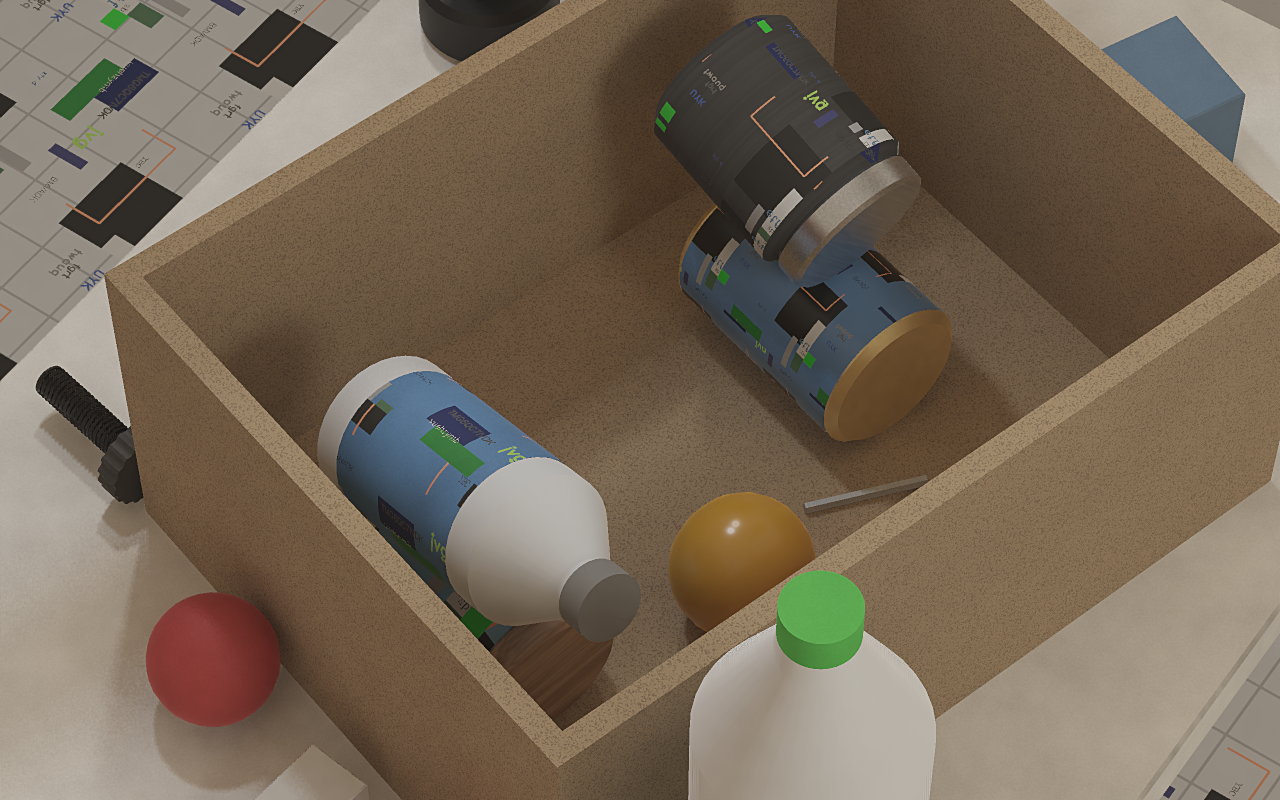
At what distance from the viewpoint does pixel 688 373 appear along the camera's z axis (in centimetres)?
177.6

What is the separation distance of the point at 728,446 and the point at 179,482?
0.823ft

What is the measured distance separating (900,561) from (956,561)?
0.044 m

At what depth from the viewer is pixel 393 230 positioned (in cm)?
169.6

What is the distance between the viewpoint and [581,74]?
1.712m

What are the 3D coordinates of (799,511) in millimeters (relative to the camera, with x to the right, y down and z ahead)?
(71, 49, 1731)

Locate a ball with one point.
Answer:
(213, 659)

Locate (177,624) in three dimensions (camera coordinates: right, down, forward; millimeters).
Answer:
(-193, 94, 1635)

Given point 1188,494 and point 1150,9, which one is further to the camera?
point 1150,9

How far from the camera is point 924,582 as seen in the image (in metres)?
1.569

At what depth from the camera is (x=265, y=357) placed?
5.562 ft

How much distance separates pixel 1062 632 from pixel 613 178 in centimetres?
29.5

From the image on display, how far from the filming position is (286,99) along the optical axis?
187.7 cm

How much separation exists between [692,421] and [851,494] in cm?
8.2

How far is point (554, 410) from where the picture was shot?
1.764 metres

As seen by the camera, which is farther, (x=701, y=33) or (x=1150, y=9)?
(x=1150, y=9)

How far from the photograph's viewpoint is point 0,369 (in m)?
2.754
